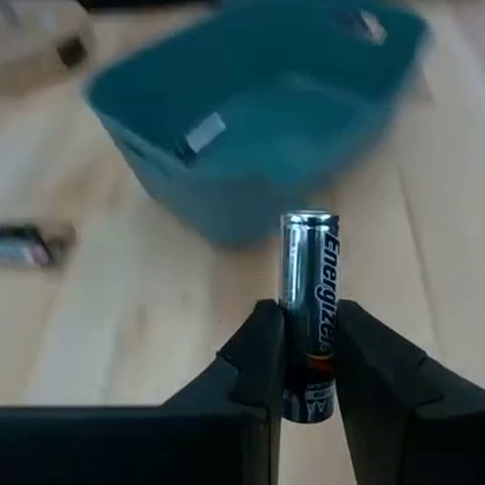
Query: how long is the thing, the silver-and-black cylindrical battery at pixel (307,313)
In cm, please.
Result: 4.5 cm
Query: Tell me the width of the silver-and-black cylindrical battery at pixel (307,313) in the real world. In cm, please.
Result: 1.0 cm
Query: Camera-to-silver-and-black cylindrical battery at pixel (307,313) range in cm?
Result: 9.3 cm
